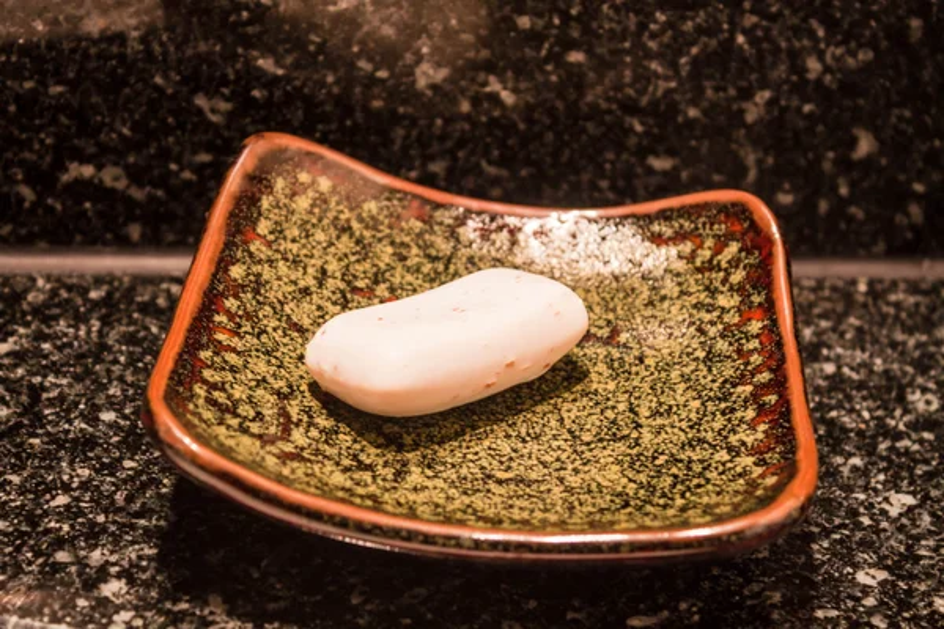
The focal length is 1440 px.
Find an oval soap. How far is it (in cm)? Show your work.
Location: (447, 342)
Endpoints: (312, 373), (586, 310)
Apparent size = sqrt((586 - 312)**2 + (373 - 310)**2) = 281 px
Real size ~ 5.4 cm
Distance from the camera = focal length * real size / apparent size = 1440 * 5.4 / 281 = 27.7 cm
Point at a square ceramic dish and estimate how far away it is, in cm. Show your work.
Location: (513, 455)
Endpoints: (173, 327), (806, 412)
Apparent size = sqrt((806 - 173)**2 + (412 - 327)**2) = 639 px
Real size ~ 12.7 cm
Distance from the camera = focal length * real size / apparent size = 1440 * 12.7 / 639 = 28.6 cm
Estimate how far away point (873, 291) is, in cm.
37.4
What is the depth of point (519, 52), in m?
0.347
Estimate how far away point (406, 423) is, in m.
0.283
